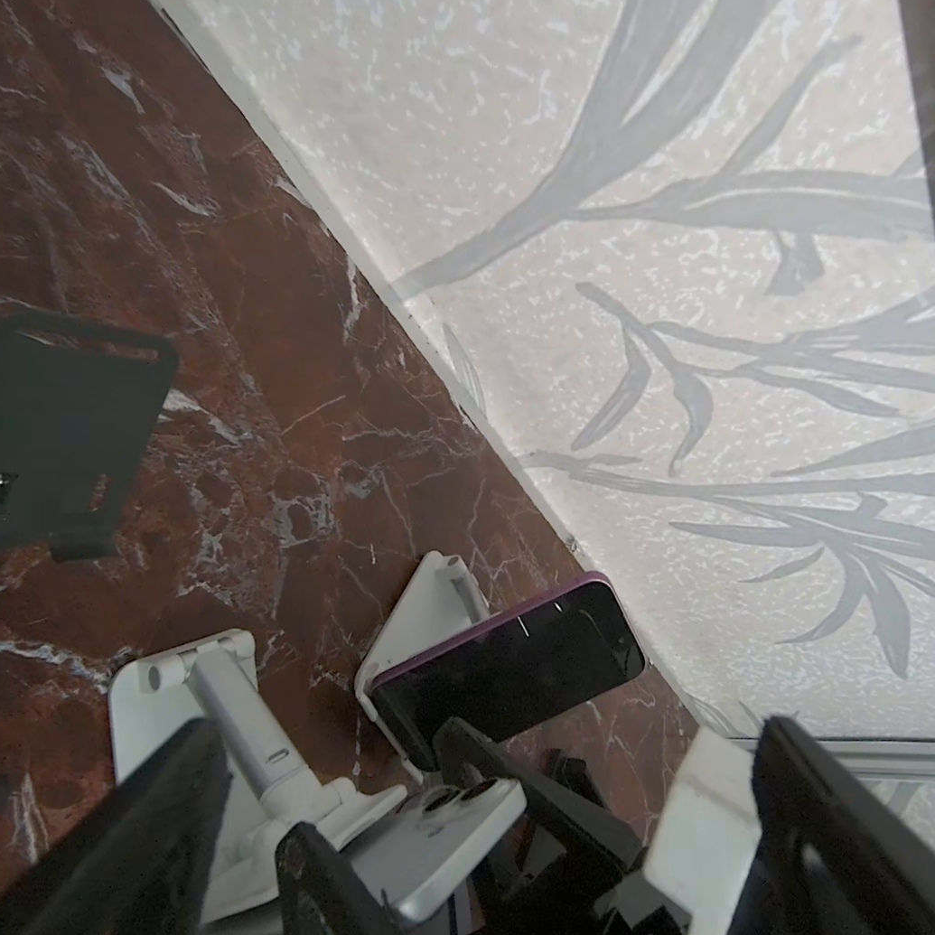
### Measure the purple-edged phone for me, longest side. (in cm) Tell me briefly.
Around 14.3 centimeters long.

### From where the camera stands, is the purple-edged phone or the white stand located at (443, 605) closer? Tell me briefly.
That's the purple-edged phone.

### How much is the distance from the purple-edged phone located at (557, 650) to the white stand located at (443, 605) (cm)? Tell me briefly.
Roughly 11.1 centimeters.

